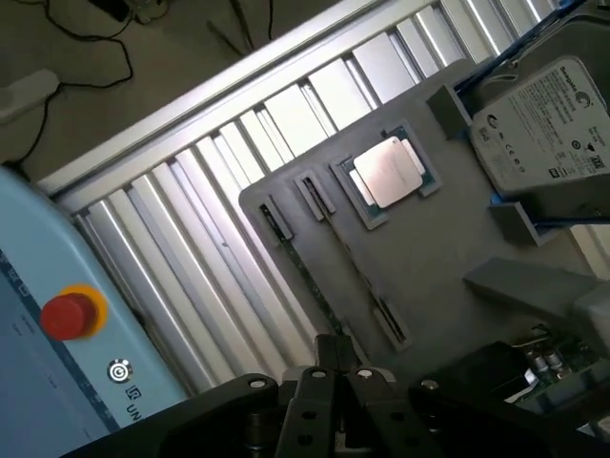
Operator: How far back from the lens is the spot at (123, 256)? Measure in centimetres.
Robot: It's about 29.3 cm away.
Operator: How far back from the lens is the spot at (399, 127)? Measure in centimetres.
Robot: It's about 27.2 cm away.
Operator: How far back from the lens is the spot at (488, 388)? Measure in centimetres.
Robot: It's about 21.8 cm away.
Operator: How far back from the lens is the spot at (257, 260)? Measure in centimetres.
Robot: It's about 29.4 cm away.
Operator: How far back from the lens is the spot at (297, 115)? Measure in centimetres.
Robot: It's about 29.0 cm away.
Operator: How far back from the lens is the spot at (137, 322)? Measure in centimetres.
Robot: It's about 26.2 cm away.
